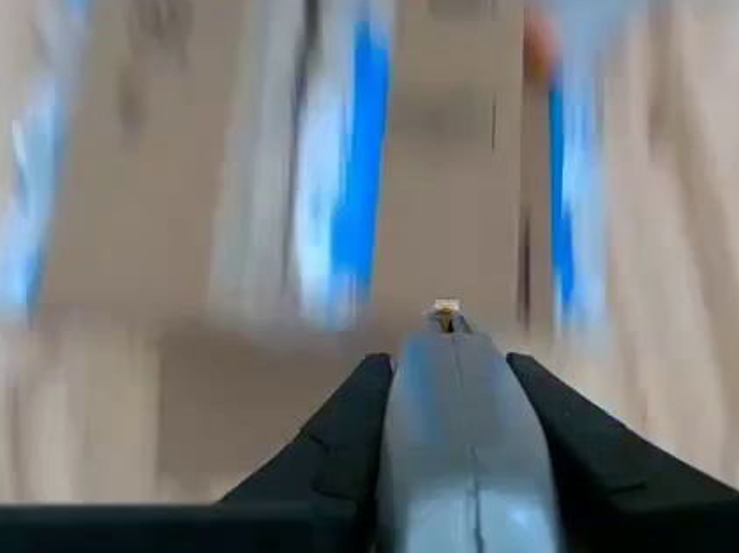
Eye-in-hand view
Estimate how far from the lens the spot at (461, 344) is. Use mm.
Approx. 87 mm
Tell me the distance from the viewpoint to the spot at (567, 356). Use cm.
Approx. 40.1 cm
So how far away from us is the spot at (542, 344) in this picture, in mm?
Approx. 401 mm
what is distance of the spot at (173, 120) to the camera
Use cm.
Approx. 41.7 cm
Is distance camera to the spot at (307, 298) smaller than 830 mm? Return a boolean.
True
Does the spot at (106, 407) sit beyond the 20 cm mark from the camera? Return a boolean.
True
